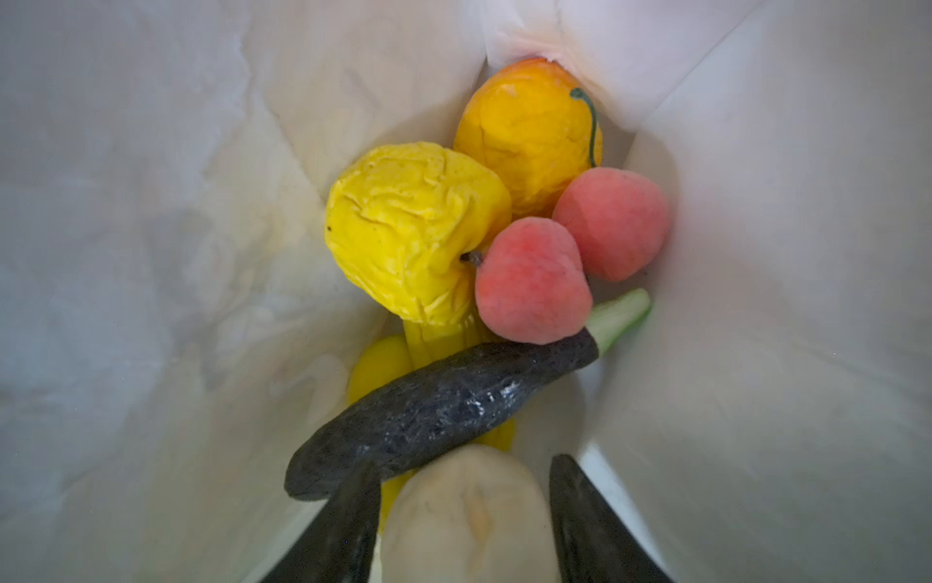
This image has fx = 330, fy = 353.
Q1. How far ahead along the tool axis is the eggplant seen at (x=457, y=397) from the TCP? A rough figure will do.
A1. approx. 4cm

